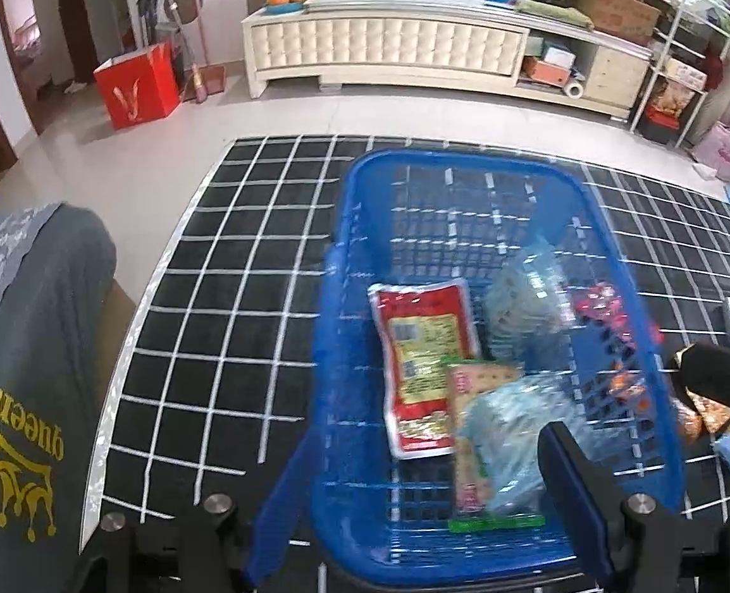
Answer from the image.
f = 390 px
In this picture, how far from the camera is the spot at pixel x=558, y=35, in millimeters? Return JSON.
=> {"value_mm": 1245}
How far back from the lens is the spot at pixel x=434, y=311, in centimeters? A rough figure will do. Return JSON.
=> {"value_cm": 32}
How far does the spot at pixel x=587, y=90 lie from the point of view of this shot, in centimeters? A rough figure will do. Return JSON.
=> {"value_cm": 135}
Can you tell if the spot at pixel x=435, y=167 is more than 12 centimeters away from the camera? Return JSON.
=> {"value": true}
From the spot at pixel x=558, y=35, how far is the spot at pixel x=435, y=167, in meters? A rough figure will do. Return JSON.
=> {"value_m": 1.62}
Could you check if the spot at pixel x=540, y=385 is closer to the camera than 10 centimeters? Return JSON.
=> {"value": false}
